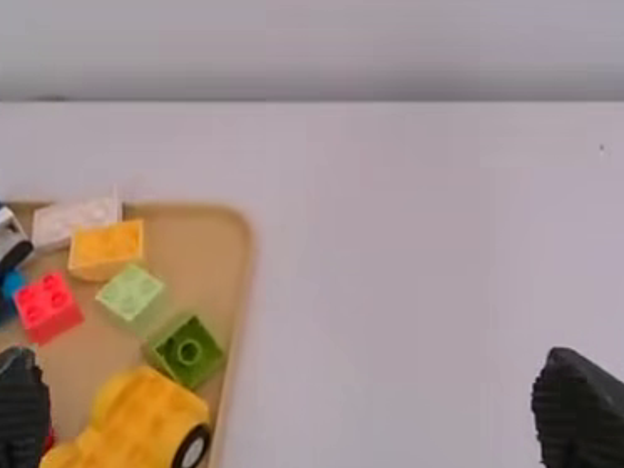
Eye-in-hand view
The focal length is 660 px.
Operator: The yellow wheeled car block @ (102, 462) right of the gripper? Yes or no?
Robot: no
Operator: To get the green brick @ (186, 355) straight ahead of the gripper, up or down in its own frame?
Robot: In gripper coordinates, the vertical direction toward the green brick @ (186, 355) is down.
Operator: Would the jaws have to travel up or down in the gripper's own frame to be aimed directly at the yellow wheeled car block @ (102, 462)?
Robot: To aim directly at the yellow wheeled car block @ (102, 462), the end effector must shift, in its own frame, down.
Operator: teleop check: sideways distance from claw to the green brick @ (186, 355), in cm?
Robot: Roughly 5.5 cm to the left for the green brick @ (186, 355).
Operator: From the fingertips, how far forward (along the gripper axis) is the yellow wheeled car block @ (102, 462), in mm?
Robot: Around 152 mm forward.
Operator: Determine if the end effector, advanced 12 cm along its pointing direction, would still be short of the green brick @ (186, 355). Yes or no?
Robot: yes
